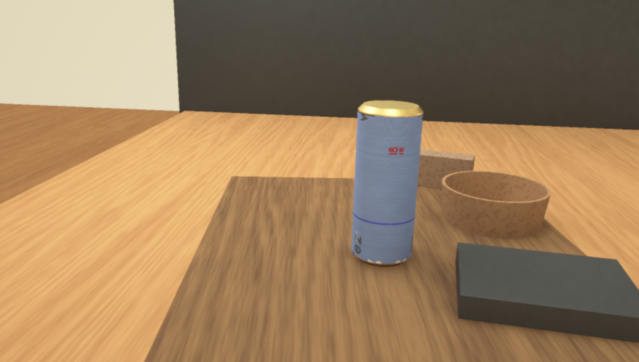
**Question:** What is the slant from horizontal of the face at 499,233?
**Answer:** 83°

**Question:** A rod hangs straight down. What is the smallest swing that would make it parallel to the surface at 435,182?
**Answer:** 0°

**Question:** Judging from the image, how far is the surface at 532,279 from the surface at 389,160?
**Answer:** 13.8 cm

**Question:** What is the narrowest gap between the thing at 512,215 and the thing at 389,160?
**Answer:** 7.7 cm

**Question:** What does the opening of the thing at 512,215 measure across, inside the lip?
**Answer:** 10.2 cm

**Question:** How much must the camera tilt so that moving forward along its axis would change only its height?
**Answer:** 73°

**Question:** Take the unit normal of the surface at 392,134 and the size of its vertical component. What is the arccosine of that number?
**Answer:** 90°

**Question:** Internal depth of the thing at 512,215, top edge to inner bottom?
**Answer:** 3.5 cm

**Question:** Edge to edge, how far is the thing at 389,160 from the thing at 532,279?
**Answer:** 3.8 cm

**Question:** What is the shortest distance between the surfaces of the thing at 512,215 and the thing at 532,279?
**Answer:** 6.4 cm

